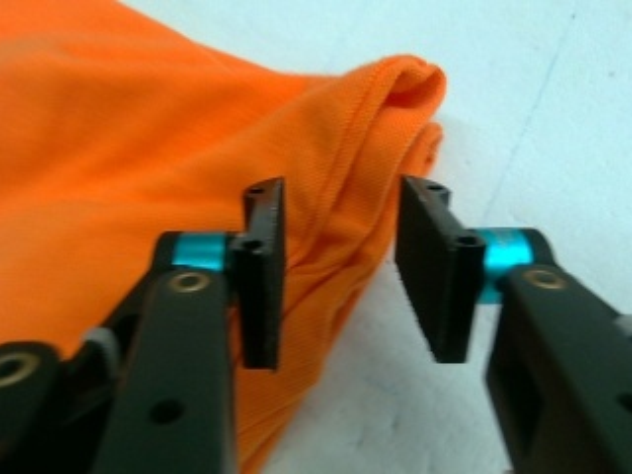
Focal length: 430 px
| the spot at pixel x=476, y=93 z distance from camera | 0.149 meters. |
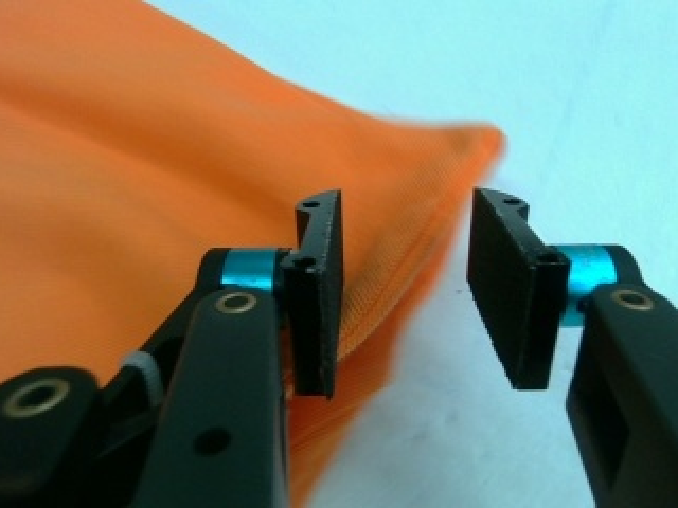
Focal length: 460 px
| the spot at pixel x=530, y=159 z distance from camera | 0.166 meters. |
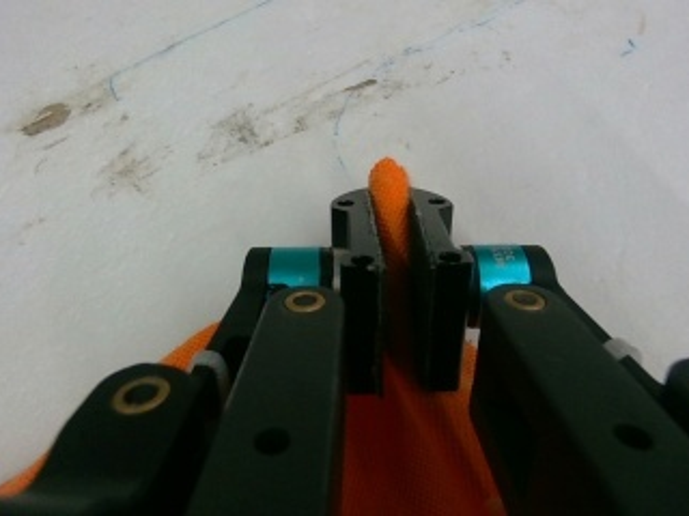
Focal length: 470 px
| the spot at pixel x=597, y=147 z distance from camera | 0.120 meters. |
